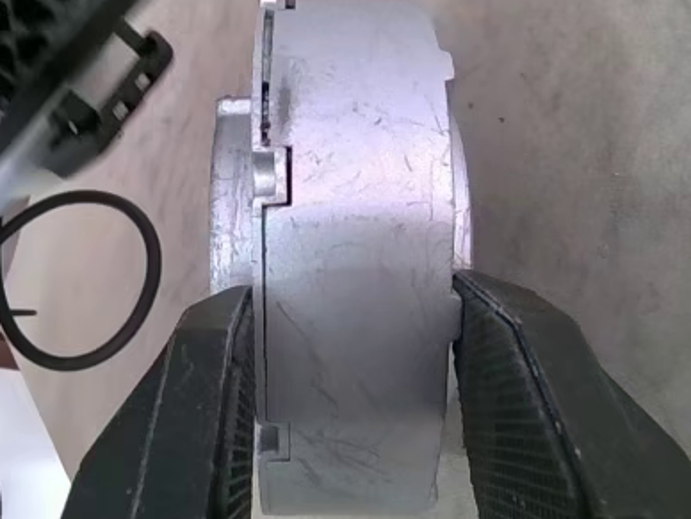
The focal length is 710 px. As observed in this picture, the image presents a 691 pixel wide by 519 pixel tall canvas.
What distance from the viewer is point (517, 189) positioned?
143 millimetres

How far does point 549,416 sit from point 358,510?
0.04 m

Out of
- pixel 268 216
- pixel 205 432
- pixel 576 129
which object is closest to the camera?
pixel 205 432

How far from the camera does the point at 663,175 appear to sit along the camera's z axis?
0.12 meters

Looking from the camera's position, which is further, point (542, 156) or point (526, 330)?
point (542, 156)

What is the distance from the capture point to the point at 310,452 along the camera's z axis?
0.318ft

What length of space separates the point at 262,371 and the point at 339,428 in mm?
13

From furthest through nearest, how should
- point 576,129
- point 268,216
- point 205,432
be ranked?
point 576,129 → point 268,216 → point 205,432

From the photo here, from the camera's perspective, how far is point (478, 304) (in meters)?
0.09

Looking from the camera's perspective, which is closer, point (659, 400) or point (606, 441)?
point (606, 441)

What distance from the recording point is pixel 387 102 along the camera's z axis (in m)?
0.10

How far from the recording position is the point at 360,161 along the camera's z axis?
0.311 feet

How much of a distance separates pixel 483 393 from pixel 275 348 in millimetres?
27

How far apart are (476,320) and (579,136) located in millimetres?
59

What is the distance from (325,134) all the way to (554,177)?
58 mm

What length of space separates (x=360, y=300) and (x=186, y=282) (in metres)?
0.17

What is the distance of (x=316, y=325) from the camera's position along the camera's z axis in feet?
0.31

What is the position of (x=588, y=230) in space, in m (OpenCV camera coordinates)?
(0.043, -0.005, 0.128)

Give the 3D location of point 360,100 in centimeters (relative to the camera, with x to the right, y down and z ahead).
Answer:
(0.2, -2.2, 9.9)

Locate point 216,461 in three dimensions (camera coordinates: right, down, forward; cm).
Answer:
(-1.2, 1.8, 6.4)

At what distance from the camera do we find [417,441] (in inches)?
3.80

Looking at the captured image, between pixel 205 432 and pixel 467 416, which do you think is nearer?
pixel 205 432

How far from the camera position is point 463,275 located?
0.10 meters
